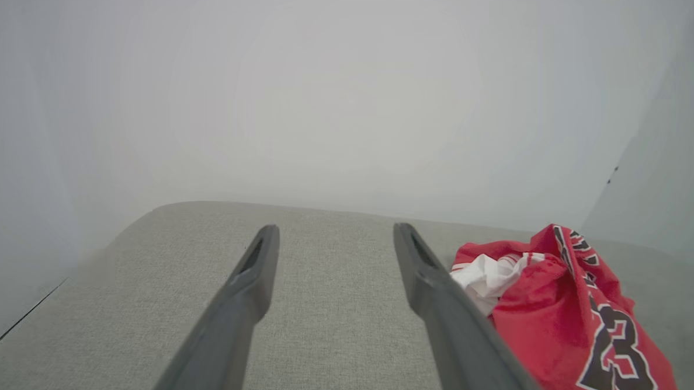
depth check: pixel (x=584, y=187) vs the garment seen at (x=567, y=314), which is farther pixel (x=584, y=187)
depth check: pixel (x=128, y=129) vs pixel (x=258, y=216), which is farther pixel (x=128, y=129)
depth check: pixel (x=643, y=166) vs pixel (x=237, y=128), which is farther pixel (x=643, y=166)
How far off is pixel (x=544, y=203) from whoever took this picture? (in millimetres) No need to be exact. 739 mm
